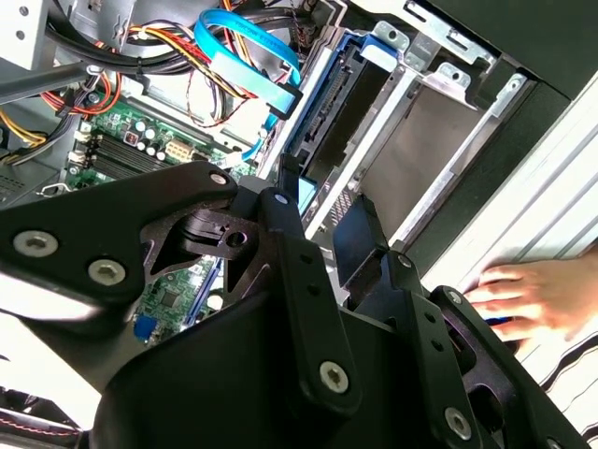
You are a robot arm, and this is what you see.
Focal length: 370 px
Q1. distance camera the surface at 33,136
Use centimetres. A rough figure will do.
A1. Its depth is about 28 cm.

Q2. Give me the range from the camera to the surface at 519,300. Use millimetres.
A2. 383 mm or so.

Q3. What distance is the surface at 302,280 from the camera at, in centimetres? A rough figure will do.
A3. The depth is 8 cm.

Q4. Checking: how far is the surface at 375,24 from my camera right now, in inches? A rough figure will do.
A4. 6 in, roughly.

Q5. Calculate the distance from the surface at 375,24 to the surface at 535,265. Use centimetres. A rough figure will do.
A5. roughly 36 cm

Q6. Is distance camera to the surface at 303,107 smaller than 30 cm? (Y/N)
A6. Y.

